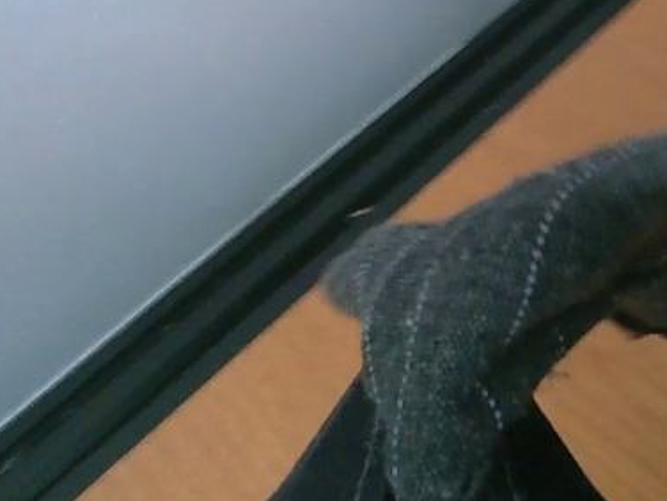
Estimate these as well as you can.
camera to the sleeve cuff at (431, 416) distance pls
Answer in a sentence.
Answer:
The distance between the lens and the sleeve cuff at (431, 416) is 6.8 centimetres.
